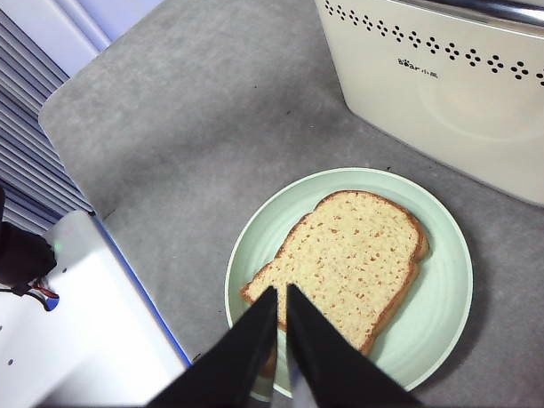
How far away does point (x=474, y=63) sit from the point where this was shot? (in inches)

Estimated at 9.3 in.

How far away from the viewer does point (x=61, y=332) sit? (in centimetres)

About 44.1 cm.

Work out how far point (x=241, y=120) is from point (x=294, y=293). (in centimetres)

I get 40.4 cm.

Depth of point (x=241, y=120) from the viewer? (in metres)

Point (x=241, y=120) sits about 0.492 m away.

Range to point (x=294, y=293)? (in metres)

About 0.112 m from the camera.

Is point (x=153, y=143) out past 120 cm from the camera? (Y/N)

N

